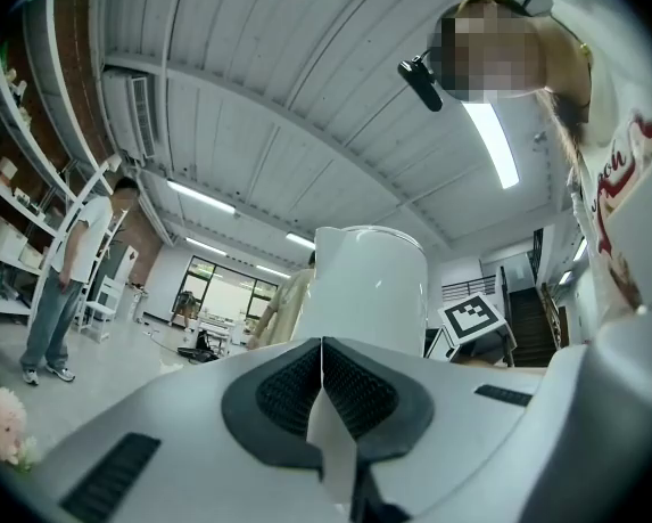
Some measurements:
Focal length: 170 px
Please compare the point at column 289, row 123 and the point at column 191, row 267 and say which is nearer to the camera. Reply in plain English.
The point at column 289, row 123 is closest.
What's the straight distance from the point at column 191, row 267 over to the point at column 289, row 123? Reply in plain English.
approx 5.25 m
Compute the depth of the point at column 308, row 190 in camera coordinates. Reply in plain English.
Close to 2.52 m.
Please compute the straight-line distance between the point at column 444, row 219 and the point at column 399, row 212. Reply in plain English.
My estimate is 0.80 m.
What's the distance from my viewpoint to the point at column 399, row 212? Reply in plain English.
Somewhere near 2.62 m.
